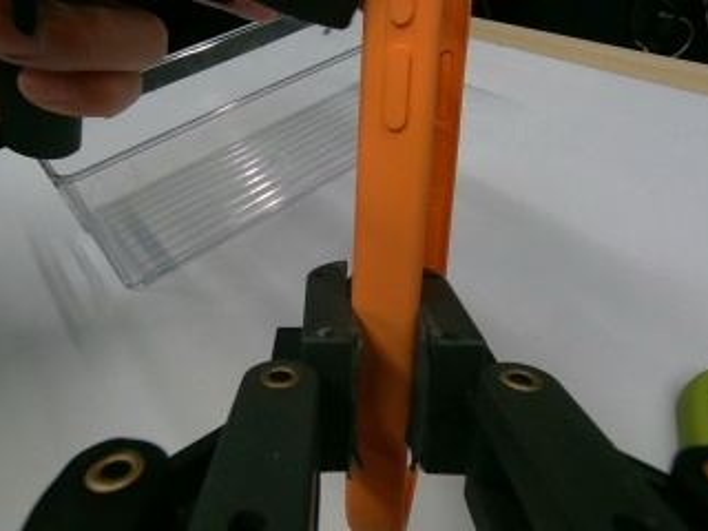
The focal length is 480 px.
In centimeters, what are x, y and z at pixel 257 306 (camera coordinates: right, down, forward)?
(-4.8, 2.0, 23.6)

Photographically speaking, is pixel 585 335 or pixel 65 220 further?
pixel 65 220

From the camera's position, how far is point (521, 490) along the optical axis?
5.4cm

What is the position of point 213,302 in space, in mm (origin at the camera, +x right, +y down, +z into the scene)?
(-72, 19, 242)

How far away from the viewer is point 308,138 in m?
0.350

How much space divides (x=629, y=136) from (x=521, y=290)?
0.154m

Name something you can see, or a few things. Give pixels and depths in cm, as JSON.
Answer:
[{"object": "orange phone case", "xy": [394, 332], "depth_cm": 8.3}]

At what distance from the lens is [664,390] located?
0.606 ft

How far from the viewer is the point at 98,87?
0.471 ft

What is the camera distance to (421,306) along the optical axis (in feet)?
0.282

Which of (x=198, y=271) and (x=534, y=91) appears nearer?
(x=198, y=271)

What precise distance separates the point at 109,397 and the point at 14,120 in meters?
0.120

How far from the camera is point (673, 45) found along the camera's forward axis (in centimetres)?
136.9

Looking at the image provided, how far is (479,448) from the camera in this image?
7.2cm

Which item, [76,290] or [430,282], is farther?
[76,290]

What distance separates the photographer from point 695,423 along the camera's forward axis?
16.5cm

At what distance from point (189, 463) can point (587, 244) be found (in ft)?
0.757

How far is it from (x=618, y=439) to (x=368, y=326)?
13.7 cm
